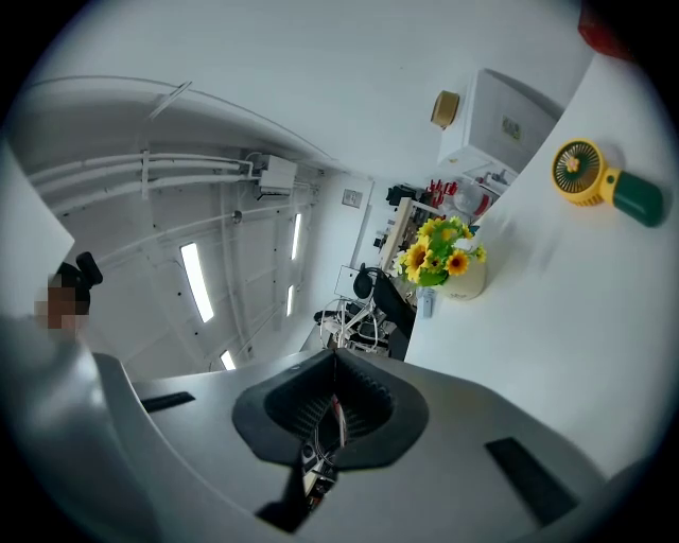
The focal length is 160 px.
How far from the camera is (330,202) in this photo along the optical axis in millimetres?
4900

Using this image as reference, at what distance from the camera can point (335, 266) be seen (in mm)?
5749

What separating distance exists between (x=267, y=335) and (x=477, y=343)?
6315mm

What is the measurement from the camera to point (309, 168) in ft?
12.895

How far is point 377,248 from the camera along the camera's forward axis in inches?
202.80

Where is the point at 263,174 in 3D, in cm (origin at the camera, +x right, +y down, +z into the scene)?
(-122.6, -162.3, 222.4)

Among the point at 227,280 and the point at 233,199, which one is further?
the point at 227,280

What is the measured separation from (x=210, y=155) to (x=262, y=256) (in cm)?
270.3

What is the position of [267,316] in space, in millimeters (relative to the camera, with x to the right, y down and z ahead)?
(-2478, 1470, 5229)

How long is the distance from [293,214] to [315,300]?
3.428 meters

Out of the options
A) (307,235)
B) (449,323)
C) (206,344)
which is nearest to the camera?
(449,323)

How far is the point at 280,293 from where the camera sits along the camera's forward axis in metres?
5.637

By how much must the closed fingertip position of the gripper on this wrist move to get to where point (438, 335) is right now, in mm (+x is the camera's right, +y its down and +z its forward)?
(268, 108, 262)

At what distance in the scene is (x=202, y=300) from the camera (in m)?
1.844

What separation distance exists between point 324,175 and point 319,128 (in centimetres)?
376.8

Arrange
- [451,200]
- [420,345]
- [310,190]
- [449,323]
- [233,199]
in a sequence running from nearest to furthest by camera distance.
[449,323]
[420,345]
[451,200]
[233,199]
[310,190]

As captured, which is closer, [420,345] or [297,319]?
[420,345]

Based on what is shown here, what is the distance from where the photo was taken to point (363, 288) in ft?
3.873

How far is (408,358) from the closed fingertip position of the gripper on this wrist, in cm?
50.1

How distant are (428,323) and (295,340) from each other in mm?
5875

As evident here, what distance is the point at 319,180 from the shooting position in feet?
15.393

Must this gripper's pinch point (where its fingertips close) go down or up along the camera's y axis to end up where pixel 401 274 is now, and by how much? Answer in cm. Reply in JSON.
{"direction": "up", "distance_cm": 5.4}

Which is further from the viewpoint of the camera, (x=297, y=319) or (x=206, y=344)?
(x=297, y=319)

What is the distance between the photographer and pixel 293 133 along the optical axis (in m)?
1.449

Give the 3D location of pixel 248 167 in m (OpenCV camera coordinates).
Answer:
(-1.285, -1.528, 1.860)

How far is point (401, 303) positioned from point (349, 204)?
4.316 metres

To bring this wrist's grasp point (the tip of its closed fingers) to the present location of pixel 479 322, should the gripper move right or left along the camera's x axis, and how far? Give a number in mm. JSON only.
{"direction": "right", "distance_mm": 275}
